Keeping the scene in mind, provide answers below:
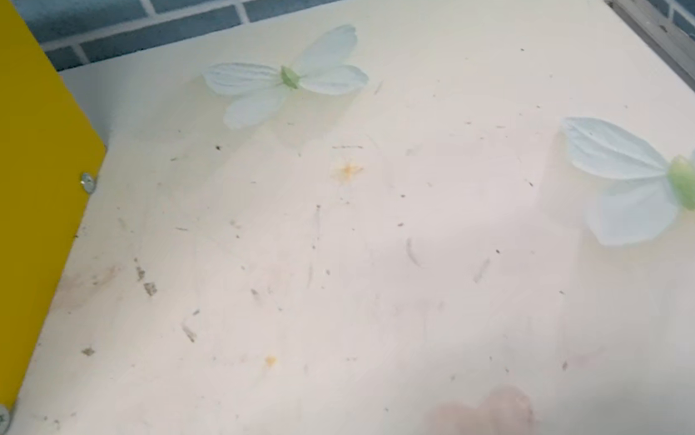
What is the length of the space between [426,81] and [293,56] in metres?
0.104

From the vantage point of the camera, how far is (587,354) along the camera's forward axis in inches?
7.68

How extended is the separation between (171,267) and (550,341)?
0.176m

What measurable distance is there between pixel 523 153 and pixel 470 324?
0.099 metres

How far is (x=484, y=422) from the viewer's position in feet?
0.625

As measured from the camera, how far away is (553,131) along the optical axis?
281mm

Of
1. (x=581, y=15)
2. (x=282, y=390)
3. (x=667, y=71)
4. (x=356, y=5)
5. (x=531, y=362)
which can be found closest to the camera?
(x=531, y=362)

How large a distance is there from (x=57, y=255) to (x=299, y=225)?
115 mm

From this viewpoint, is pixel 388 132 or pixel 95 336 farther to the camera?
pixel 388 132

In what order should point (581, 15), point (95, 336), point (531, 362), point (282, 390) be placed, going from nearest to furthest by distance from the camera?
point (531, 362)
point (282, 390)
point (95, 336)
point (581, 15)

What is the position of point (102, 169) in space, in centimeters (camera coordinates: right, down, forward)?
(-13.6, -2.6, 35.6)

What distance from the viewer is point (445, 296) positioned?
0.230 metres

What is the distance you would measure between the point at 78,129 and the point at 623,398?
0.307m

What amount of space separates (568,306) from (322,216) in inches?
4.90

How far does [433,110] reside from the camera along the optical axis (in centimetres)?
31.8

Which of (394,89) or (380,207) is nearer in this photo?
(380,207)

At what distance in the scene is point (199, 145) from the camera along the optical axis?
0.348 m

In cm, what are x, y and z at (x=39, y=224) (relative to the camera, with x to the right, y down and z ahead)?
(-13.8, 0.3, 29.1)

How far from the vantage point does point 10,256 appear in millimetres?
266

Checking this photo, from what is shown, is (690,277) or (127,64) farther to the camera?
(127,64)

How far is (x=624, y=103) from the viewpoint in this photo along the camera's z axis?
28.2 centimetres

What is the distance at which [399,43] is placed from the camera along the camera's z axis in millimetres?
375

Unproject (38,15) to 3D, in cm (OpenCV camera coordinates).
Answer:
(-21.9, -13.9, 45.6)
